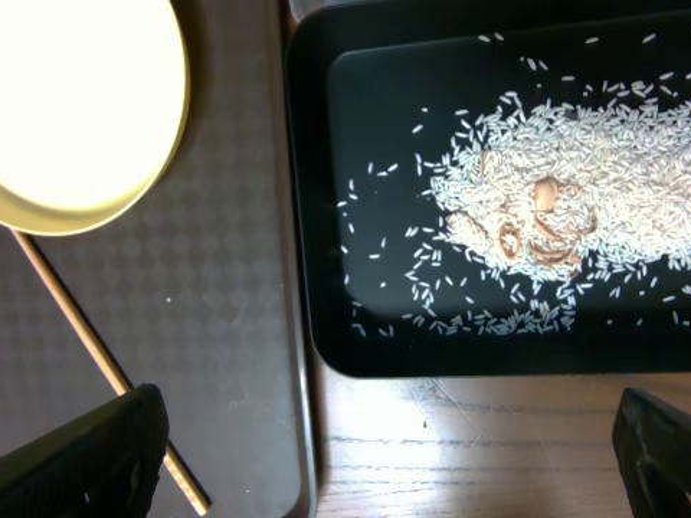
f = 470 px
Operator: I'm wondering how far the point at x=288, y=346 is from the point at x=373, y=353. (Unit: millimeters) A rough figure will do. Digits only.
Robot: 56
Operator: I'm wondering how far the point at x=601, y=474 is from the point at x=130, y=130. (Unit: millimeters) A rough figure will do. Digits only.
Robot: 354
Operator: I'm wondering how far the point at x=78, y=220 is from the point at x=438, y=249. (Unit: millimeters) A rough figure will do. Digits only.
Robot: 224
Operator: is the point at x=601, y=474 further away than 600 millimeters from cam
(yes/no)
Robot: no
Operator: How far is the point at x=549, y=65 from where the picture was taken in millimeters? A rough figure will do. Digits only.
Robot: 238
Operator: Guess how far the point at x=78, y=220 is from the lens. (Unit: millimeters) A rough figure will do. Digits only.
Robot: 304
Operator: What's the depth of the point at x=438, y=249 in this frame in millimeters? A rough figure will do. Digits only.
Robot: 266
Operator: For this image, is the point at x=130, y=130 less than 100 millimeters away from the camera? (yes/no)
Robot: no
